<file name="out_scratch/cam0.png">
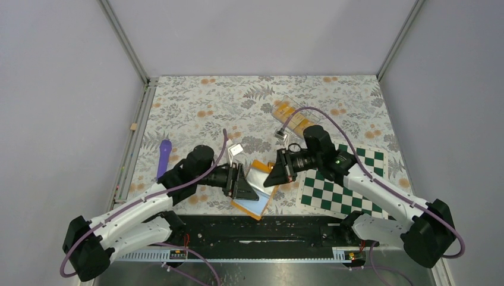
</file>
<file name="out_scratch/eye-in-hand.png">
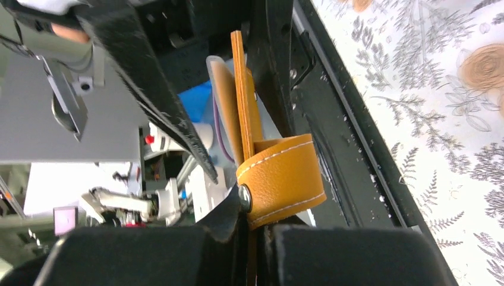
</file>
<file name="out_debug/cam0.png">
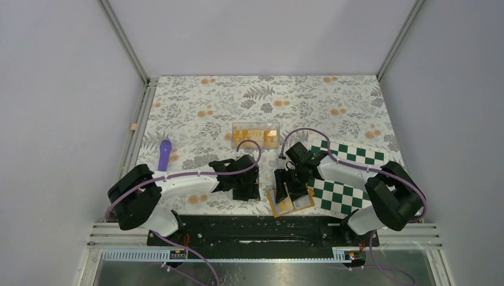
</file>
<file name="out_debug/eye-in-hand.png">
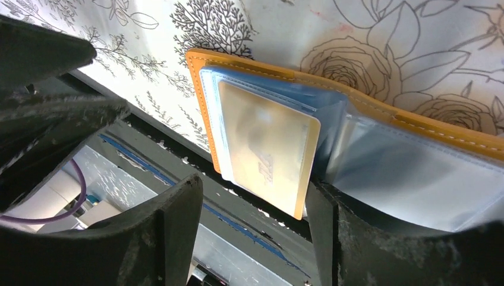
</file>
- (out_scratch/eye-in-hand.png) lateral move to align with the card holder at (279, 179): 1.0 cm right
